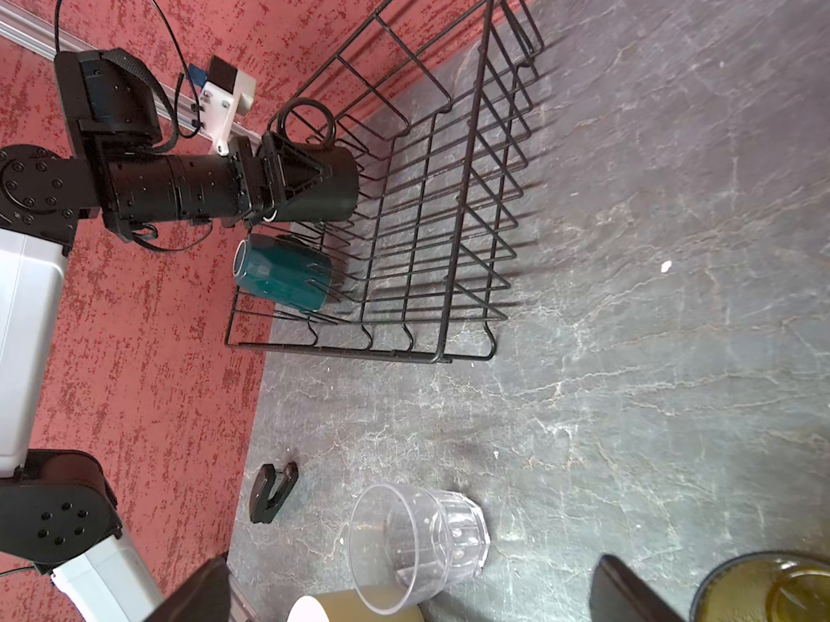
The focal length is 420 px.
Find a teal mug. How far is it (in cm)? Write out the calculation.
Position in the image: (283, 274)
Opposite edges: (235, 254), (331, 287)
Size in the image = sqrt((331 - 235)^2 + (287 - 254)^2) = 102 px
Real size ≈ 12.5 cm
Depth = focal length * real size / size in the image = 420 * 12.5 / 102 = 51.5 cm
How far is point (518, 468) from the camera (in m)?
0.337
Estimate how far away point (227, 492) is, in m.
0.799
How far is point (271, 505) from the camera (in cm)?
61.8
